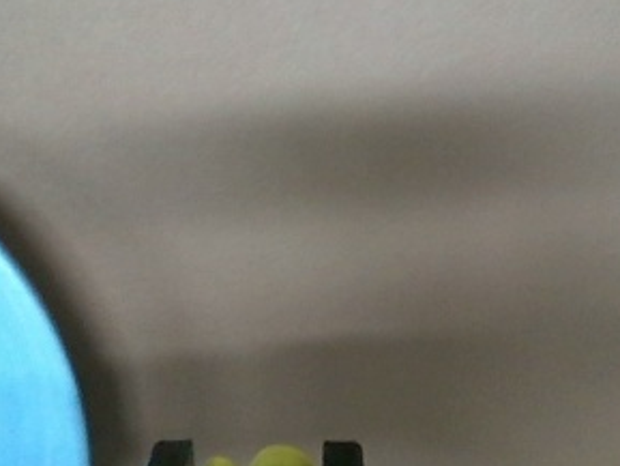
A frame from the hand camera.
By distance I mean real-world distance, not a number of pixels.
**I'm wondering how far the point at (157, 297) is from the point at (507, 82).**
118 mm

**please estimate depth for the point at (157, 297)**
249 mm

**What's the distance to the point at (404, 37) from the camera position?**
225 mm

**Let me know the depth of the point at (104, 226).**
244 mm

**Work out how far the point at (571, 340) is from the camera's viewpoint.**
243 mm

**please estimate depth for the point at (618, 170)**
229 mm

